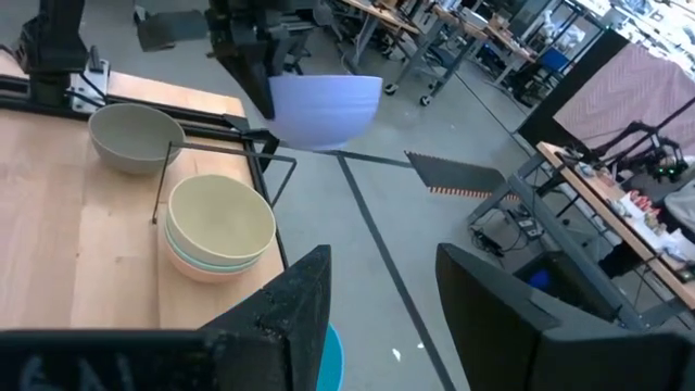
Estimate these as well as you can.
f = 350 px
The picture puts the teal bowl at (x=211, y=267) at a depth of 46.1 centimetres.
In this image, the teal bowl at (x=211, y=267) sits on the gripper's left.
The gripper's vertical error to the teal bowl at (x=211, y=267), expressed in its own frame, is 19.3 centimetres down.
